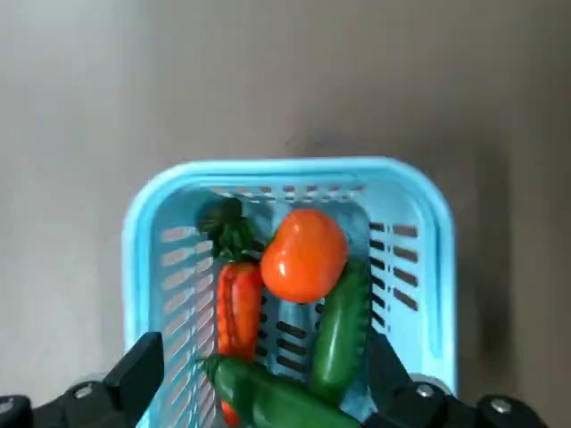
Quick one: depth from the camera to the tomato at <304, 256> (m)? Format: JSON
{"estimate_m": 0.279}

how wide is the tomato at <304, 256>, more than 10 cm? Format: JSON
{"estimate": false}

